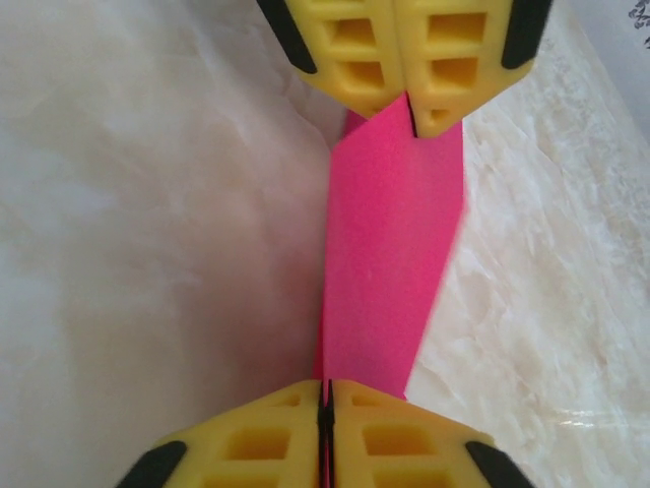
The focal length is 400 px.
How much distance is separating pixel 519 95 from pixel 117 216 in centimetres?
27.8

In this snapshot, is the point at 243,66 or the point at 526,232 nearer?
the point at 243,66

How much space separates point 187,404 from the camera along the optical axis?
10.2 centimetres

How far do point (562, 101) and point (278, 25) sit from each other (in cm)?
33.1

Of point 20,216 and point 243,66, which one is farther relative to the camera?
point 243,66

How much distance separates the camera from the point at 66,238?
9.7 cm

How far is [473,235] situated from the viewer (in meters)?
0.197

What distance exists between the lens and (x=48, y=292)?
0.301 feet

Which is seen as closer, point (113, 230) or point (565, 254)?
point (113, 230)

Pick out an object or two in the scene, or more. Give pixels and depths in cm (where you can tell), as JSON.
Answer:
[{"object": "paper", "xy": [391, 244]}, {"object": "marbled table", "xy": [132, 254], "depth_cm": 10.5}]

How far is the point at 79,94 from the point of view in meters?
0.108

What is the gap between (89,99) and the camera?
110 mm

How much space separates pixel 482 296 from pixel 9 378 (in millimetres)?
175

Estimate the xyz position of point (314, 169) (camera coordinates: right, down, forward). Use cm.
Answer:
(-0.4, -2.9, 14.9)

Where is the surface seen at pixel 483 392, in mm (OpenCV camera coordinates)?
(67, 61, 169)

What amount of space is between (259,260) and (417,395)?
0.254 ft

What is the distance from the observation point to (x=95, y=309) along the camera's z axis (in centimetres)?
9.6

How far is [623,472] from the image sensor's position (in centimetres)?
21.5
